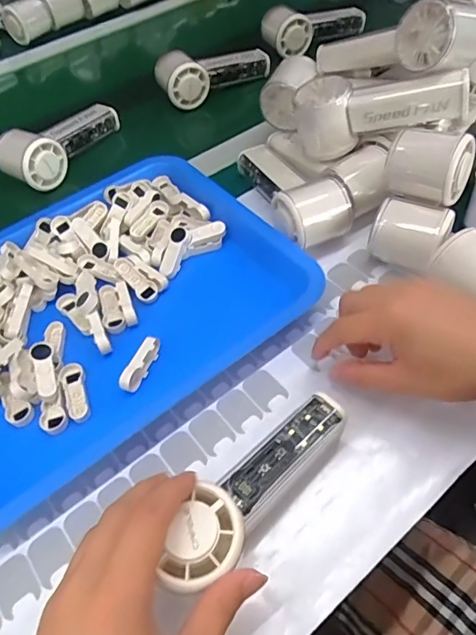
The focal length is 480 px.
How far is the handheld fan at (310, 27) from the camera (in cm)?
68.7
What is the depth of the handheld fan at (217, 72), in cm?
63.4
